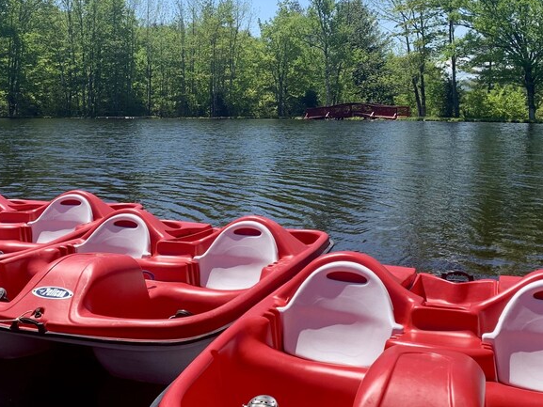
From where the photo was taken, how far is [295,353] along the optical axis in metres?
4.73

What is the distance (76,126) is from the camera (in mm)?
45305

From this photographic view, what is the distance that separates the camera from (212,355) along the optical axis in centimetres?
383

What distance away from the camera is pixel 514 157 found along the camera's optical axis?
24.6m

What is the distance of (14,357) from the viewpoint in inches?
209

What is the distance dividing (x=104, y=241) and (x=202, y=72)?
210 ft

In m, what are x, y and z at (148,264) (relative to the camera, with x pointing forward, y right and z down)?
(7.21, -1.49, 0.74)

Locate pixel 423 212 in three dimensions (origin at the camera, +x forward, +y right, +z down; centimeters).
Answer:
(1389, 343, 21)

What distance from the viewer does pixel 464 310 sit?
479cm

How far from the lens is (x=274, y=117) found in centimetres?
6795

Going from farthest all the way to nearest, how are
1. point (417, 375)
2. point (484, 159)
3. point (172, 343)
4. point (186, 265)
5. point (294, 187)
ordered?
point (484, 159)
point (294, 187)
point (186, 265)
point (172, 343)
point (417, 375)

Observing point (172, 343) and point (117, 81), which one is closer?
point (172, 343)

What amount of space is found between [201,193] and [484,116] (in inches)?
1759

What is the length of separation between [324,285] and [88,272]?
209 centimetres

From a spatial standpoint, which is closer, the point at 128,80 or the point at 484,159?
the point at 484,159

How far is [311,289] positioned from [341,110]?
56.7 m

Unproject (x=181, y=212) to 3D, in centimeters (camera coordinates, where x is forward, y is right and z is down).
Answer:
(1367, -207, 21)

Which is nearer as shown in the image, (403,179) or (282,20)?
(403,179)

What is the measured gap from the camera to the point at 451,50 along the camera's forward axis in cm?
5308

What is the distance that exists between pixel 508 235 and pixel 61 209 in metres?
8.25

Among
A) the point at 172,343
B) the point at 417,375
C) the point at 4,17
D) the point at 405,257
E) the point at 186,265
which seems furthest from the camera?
the point at 4,17

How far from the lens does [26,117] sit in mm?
59723

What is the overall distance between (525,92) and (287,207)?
49.5m
